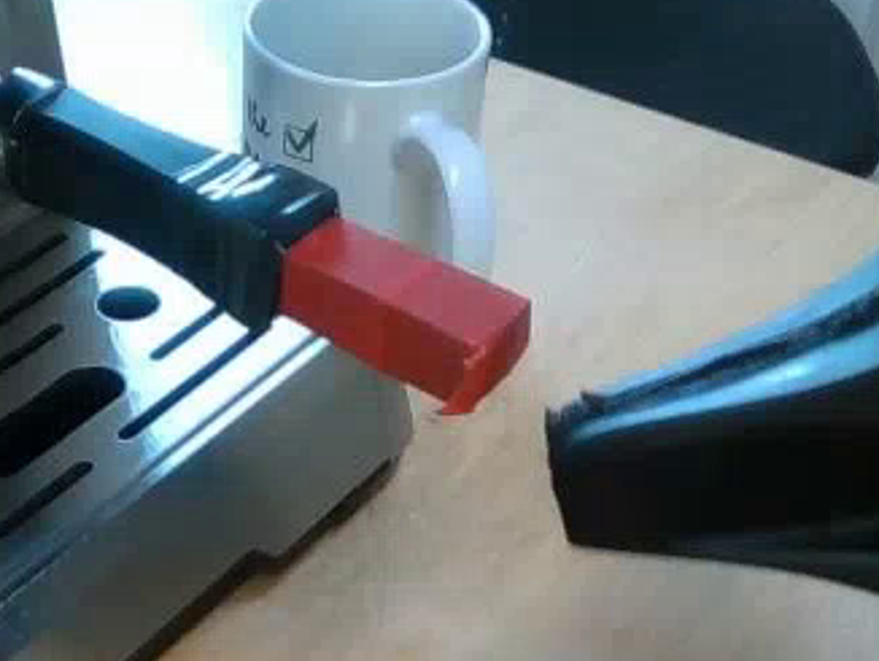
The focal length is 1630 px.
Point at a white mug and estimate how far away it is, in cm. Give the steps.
Pixel: (362, 120)
Edges: (244, 124), (478, 124)
Span in pixels = 478 - 244 = 234 px
True span ≈ 7.6 cm
Depth = focal length × true span / span in pixels = 1630 × 7.6 / 234 = 52.9 cm
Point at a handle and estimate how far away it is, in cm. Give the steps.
Pixel: (432, 147)
Edges: (416, 117), (493, 251)
Span in pixels = √((493 - 416)² + (251 - 117)²) = 155 px
True span ≈ 4.8 cm
Depth = focal length × true span / span in pixels = 1630 × 4.8 / 155 = 50.5 cm
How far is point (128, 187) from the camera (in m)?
0.334
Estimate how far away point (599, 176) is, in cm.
65.2
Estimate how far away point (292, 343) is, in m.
0.464
